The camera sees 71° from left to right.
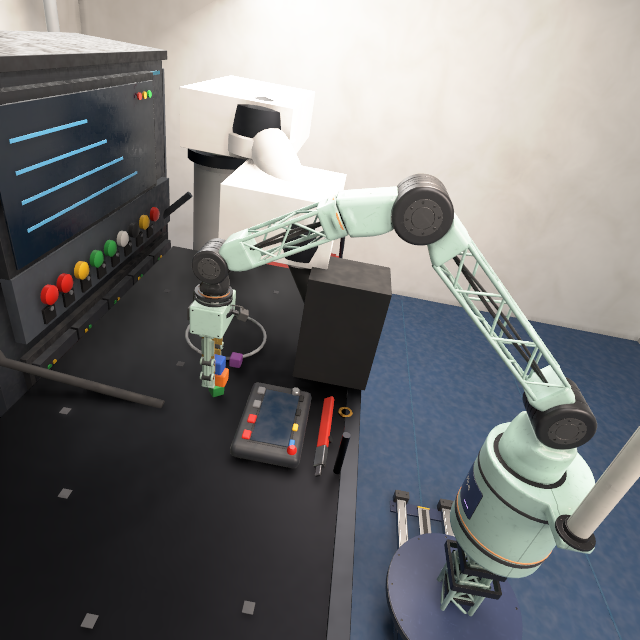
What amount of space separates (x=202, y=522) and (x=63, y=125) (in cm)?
132.5

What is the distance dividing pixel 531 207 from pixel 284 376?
2.911 metres

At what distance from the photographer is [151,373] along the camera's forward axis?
1506 millimetres

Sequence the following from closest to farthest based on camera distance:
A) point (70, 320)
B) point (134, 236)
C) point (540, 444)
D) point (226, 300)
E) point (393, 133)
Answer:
point (226, 300) → point (540, 444) → point (70, 320) → point (134, 236) → point (393, 133)

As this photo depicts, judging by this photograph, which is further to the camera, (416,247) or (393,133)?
(416,247)

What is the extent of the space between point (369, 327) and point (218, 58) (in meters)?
2.817

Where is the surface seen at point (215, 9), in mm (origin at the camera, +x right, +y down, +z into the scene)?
(-727, -2160, 3121)

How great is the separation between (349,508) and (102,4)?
3750mm

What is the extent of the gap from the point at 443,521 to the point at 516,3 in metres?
3.202

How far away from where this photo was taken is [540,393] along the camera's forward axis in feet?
3.565

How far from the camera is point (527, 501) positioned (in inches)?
44.91

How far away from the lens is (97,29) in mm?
3264

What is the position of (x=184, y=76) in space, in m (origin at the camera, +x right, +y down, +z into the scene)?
(-1.016, -1.826, 3.364)

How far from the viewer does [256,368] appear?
63.55 inches

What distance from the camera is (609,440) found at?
2.892m

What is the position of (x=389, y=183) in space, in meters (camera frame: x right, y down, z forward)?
(0.559, -1.099, 3.612)

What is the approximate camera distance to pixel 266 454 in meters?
1.250

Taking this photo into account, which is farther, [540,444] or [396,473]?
[396,473]

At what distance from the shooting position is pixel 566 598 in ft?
6.452

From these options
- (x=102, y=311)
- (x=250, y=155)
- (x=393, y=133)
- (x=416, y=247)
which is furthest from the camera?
(x=416, y=247)

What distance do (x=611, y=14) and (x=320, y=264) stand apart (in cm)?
298.7

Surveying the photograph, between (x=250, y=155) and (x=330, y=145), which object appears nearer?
(x=250, y=155)

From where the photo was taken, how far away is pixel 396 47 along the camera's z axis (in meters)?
3.123
